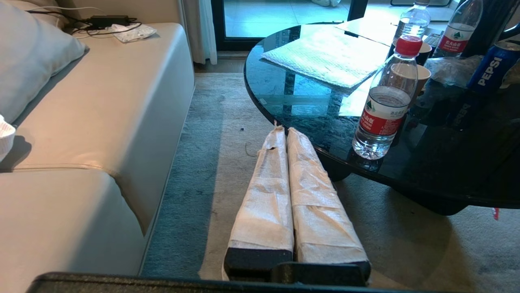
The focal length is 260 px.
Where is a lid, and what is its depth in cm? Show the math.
Position in the image: (408, 44)
Endpoints: (396, 43), (421, 47)
Span in the image = sqrt((421 - 396)^2 + (47 - 43)^2) = 25 px
Physical span ≈ 3.3 cm
Distance = focal length * physical span / span in the image = 260 * 3.3 / 25 = 34.3 cm
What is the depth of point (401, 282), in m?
0.75
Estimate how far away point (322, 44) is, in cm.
89.8
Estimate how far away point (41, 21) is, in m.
0.70
